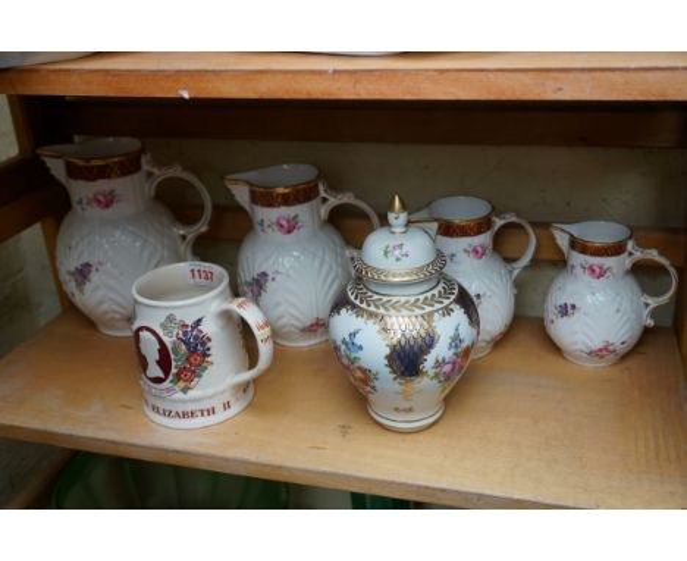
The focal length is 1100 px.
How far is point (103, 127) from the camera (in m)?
1.08
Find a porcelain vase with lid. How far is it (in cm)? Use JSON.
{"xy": [402, 326], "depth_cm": 83.2}
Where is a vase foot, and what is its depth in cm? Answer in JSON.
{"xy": [407, 423], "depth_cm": 88.1}
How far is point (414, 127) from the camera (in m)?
0.99
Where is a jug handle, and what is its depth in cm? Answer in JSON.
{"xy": [198, 187], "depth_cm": 99.9}
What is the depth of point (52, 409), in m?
0.94
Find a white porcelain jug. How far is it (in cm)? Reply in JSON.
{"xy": [115, 225], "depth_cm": 98.7}
